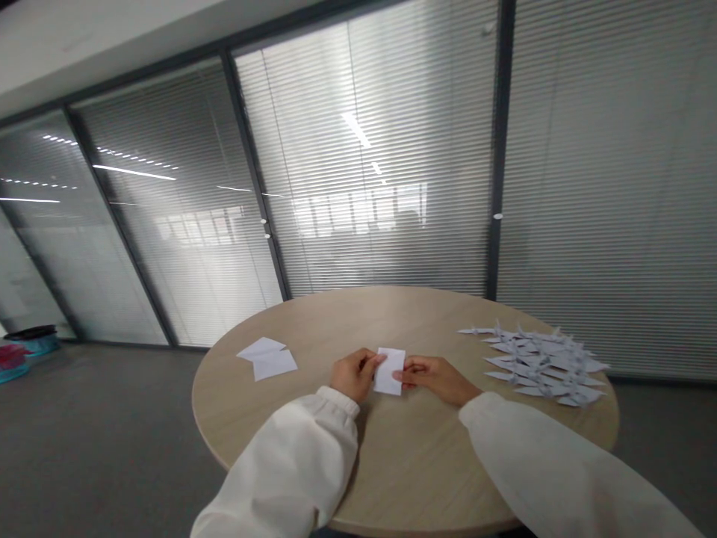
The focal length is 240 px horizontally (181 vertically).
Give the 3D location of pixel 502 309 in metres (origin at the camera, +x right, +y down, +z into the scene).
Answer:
(0.396, 0.151, 0.705)

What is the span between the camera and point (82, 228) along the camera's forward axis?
1735 mm

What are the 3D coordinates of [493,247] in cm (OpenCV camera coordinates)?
(59.8, -13.0, 113.3)

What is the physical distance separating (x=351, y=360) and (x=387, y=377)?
0.07 m

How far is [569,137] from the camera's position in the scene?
975 millimetres

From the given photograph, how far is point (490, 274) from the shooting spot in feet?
3.93

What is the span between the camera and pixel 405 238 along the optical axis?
4.661 ft

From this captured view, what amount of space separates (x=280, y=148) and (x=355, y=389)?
1369 mm

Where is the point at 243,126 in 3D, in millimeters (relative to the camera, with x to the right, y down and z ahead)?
(-556, -915, 1106)

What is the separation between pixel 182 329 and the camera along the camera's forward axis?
75.71 inches

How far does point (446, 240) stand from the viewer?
3.825 ft

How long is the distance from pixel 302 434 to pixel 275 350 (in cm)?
31.9

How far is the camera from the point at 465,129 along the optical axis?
3.364 feet

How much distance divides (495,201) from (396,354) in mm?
1040

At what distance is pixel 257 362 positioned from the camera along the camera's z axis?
20.18 inches

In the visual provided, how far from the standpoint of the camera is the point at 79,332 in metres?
2.13
